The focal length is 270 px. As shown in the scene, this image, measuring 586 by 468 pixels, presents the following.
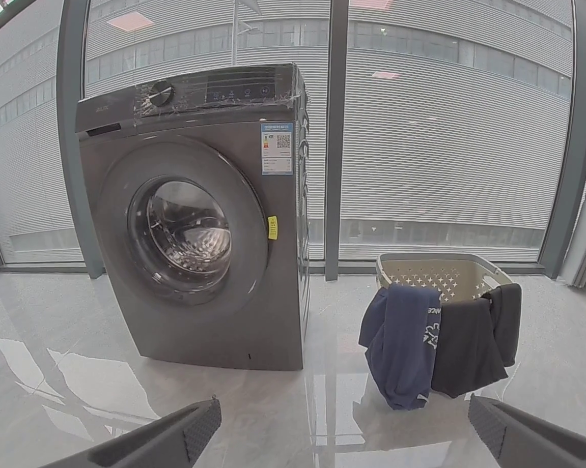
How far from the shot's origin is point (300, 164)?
607 millimetres

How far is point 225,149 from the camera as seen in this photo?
0.58m

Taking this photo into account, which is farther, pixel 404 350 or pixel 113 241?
pixel 113 241

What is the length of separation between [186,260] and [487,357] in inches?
33.73

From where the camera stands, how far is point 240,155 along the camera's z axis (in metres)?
0.58

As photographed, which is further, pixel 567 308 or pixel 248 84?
pixel 567 308

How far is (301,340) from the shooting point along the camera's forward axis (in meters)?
0.73

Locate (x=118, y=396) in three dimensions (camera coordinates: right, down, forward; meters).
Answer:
(-0.578, 0.486, 0.685)

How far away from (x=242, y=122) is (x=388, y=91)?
3.185 ft

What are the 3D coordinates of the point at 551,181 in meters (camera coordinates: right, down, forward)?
(1.578, -0.396, 1.182)

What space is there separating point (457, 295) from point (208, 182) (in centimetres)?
85.0

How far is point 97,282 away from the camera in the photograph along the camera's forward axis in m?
1.47

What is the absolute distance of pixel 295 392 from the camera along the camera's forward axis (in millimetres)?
701

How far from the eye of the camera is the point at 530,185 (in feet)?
3.98

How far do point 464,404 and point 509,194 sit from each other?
128.6 centimetres

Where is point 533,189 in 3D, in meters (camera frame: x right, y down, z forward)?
(1.439, -0.327, 1.220)

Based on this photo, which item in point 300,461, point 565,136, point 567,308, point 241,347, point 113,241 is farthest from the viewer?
point 565,136

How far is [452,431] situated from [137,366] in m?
1.03

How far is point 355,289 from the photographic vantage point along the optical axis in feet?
4.14

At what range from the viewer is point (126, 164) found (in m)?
0.62

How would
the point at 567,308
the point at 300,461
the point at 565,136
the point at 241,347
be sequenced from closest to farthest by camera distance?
the point at 300,461, the point at 241,347, the point at 567,308, the point at 565,136

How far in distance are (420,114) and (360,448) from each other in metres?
1.42
